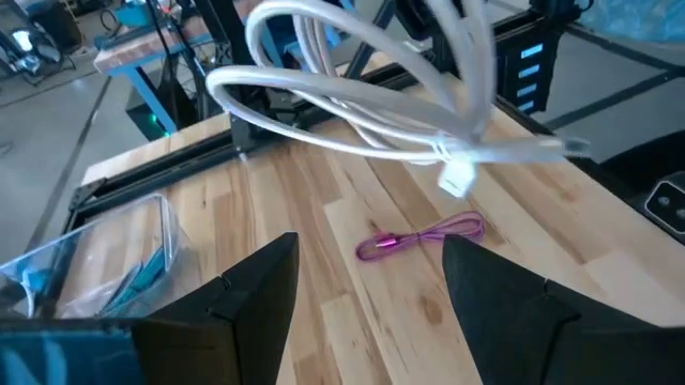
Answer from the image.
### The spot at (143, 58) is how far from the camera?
The range from the camera to the spot at (143, 58) is 1486 mm.

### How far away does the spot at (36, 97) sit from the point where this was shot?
Along the camera's viewing axis, the spot at (36, 97) is 3871 mm out.

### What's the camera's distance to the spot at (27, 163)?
Seen from the camera, the spot at (27, 163) lies at a depth of 2777 mm.

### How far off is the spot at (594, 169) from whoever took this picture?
The camera is separated from the spot at (594, 169) by 434 mm.

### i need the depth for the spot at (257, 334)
The spot at (257, 334) appears at a camera distance of 68 mm.

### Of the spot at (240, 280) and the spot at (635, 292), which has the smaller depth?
In the comparison between the spot at (240, 280) and the spot at (635, 292), the closer to the camera is the spot at (240, 280).

